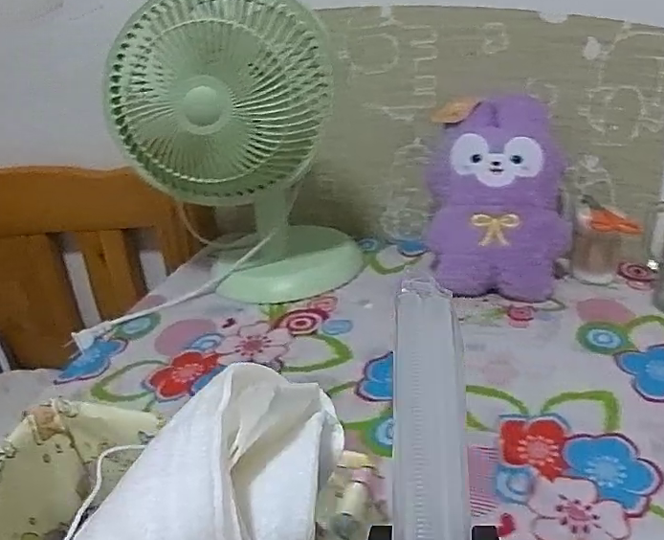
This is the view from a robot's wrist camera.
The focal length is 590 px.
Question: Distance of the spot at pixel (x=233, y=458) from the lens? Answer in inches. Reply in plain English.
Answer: Around 3.9 in.

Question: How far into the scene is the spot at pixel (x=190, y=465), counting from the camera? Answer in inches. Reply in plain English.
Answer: Its depth is about 3.6 in.

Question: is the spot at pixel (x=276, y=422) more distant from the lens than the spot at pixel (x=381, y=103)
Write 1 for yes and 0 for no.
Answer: 0

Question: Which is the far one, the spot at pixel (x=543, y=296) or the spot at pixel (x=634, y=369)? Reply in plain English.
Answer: The more distant is the spot at pixel (x=543, y=296).

